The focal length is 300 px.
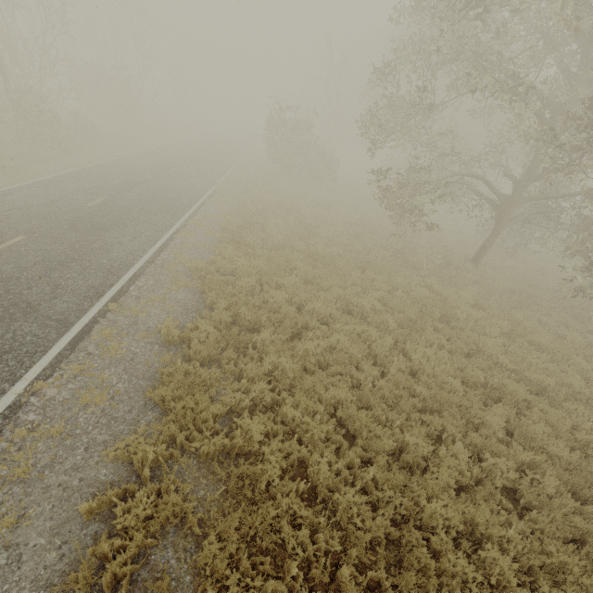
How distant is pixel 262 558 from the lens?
4.03 m

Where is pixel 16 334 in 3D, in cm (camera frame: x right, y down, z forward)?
(-582, 80, 616)

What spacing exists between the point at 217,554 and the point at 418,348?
266 inches

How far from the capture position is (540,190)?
48.8 ft

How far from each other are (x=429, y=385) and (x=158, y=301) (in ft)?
24.2

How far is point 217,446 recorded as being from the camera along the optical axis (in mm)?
4887

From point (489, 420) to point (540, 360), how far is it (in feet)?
14.3

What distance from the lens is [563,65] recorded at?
36.7 ft

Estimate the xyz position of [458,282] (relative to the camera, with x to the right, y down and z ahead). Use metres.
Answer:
(7.18, -0.64, 13.16)

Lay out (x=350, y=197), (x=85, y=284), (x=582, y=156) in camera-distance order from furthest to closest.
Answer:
(x=350, y=197)
(x=582, y=156)
(x=85, y=284)

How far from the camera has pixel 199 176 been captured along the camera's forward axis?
20266mm

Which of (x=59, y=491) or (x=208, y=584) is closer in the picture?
(x=208, y=584)

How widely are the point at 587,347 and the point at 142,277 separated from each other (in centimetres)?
1587

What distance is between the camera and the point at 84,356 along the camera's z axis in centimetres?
627

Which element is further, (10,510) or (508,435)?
(508,435)

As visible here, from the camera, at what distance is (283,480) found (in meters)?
5.00

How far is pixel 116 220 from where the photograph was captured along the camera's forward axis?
38.2 feet

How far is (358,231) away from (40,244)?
44.7 ft

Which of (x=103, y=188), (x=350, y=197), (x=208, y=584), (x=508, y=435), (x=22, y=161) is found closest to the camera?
(x=208, y=584)

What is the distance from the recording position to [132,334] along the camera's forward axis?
7102 mm

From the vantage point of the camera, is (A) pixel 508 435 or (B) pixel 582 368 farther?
(B) pixel 582 368

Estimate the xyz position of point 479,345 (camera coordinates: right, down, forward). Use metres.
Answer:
(5.55, 1.48, 9.00)

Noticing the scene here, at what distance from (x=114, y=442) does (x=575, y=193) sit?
17.2 m
